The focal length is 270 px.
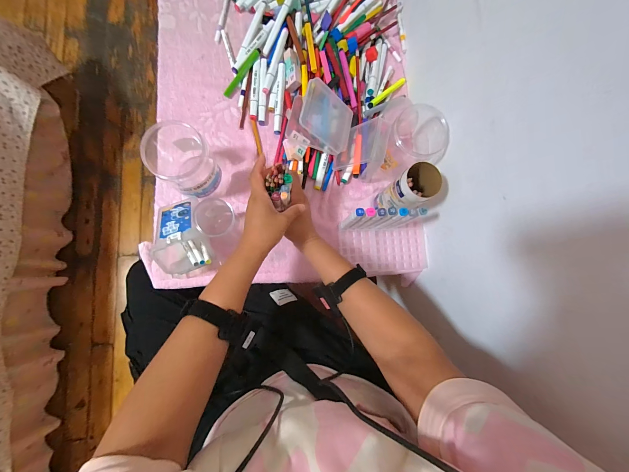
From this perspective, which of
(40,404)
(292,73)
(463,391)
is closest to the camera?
(463,391)

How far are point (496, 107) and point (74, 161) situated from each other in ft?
4.642

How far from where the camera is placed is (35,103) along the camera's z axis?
806 mm

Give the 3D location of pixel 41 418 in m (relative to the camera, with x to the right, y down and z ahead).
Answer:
(-0.873, 0.584, 0.872)

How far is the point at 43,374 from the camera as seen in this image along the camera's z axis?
86.6cm

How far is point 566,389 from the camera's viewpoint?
31.1cm

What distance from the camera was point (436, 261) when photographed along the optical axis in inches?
21.66

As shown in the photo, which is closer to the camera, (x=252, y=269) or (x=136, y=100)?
(x=252, y=269)

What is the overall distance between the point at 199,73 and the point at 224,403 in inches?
26.92

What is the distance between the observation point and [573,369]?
30.3 centimetres

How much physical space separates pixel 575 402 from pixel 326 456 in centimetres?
28.5

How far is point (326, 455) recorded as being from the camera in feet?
0.841

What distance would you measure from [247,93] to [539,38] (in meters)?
0.515

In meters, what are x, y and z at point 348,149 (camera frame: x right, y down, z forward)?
(0.078, -0.197, 0.619)

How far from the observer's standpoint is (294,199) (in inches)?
19.02

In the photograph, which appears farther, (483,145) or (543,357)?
(483,145)

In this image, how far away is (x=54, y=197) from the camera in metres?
0.948

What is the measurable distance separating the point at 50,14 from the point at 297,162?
5.128 feet

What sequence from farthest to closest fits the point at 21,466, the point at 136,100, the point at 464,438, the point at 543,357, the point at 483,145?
the point at 136,100 > the point at 21,466 > the point at 483,145 > the point at 543,357 > the point at 464,438

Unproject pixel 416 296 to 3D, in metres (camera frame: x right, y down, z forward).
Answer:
(0.247, 0.147, 0.660)

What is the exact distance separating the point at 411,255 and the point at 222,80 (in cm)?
58.1

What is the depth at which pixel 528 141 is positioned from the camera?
0.338 meters

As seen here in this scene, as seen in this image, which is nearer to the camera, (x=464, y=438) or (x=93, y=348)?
(x=464, y=438)
